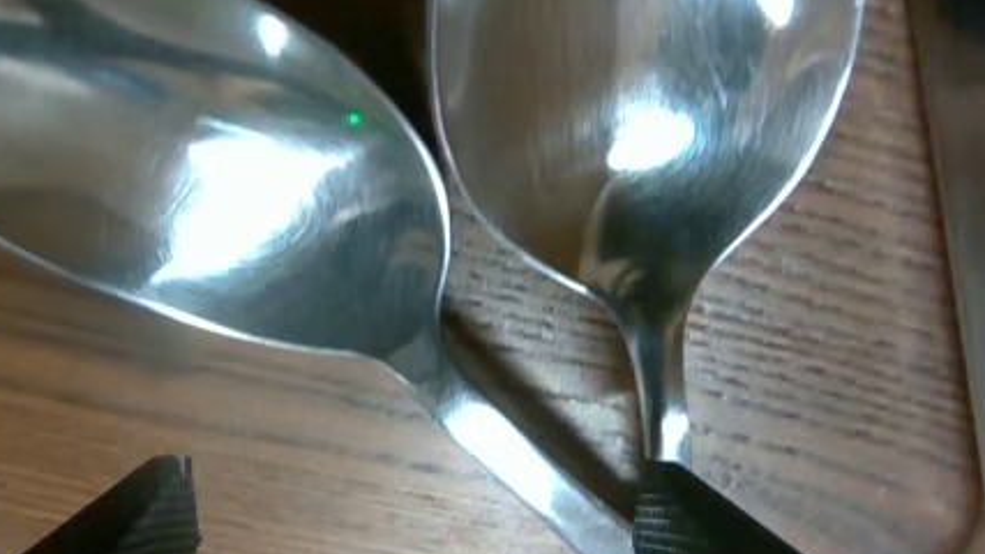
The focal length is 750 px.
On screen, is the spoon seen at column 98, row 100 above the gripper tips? Yes.
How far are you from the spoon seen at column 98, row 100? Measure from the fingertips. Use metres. The fingertips are 0.060 metres from the spoon seen at column 98, row 100.
